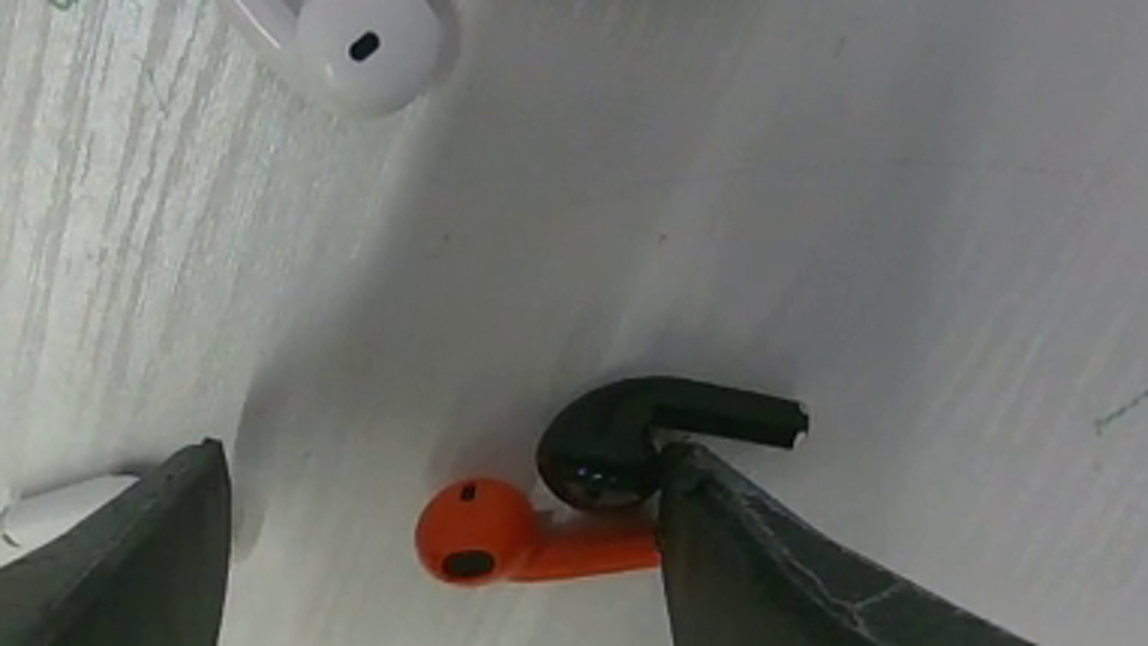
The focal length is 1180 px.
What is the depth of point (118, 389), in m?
0.156
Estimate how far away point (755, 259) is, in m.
0.139
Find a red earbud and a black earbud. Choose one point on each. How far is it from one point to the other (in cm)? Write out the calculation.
Red earbud: at (479, 533), depth ≈ 14.8 cm
Black earbud: at (599, 464), depth ≈ 14.3 cm
Offset in the image plane ≈ 1.7 cm
Depth offset = 14.8 - 14.3 = 0.5 cm
Straight-line distance = sqrt(offset in the image plane^2 + depth offset^2) = sqrt(1.7^2 + 0.5^2) = 1.8 cm
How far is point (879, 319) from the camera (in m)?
0.140
